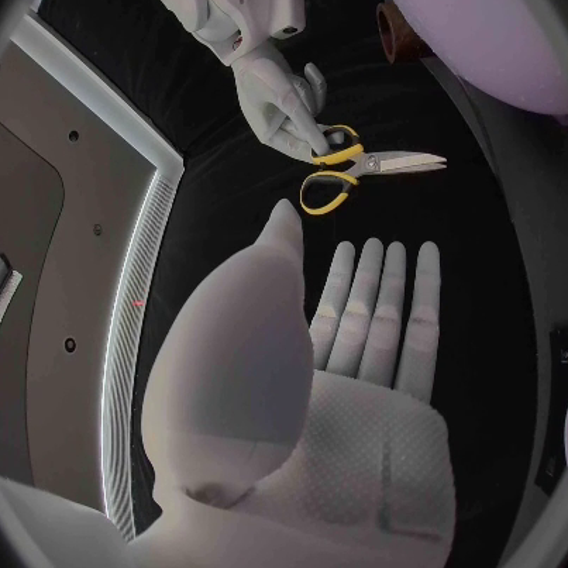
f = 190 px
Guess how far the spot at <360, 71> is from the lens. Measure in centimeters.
72.1 centimeters.

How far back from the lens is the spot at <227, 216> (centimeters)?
91.7 centimeters.

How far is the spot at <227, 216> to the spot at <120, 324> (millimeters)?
876 millimeters.

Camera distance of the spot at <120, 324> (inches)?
36.5 inches.

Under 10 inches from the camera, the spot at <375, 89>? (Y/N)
N.

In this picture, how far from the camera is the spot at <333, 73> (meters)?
0.805 meters.

